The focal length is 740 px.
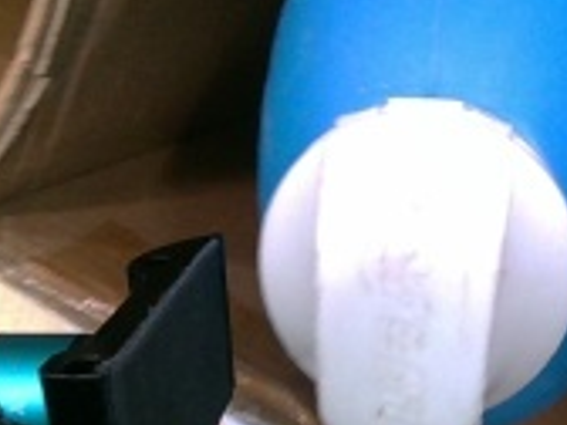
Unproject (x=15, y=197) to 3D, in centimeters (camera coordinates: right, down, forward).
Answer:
(-4.4, -0.2, 13.3)

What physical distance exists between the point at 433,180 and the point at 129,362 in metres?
0.037

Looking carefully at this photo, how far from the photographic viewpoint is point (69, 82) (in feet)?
0.420

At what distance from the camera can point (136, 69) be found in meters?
0.151

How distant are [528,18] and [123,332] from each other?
0.213ft

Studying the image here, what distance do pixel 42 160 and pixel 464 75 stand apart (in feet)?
0.253

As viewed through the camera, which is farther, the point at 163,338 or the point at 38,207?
the point at 38,207

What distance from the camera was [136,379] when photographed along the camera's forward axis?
0.254ft

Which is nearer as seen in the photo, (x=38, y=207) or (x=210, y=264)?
(x=210, y=264)

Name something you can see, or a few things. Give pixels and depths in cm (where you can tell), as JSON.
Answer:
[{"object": "blue bottle", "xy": [447, 69], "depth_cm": 9.4}, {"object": "white cap", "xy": [413, 308]}]

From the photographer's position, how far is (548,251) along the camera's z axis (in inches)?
3.42

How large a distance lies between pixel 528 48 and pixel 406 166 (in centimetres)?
2.8

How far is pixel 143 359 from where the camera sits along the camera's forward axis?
3.12 inches

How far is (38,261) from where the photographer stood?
4.82 inches

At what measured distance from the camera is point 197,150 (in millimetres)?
207

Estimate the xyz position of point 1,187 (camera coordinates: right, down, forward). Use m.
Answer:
(-0.044, -0.004, 0.126)

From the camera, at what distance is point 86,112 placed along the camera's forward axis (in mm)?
141
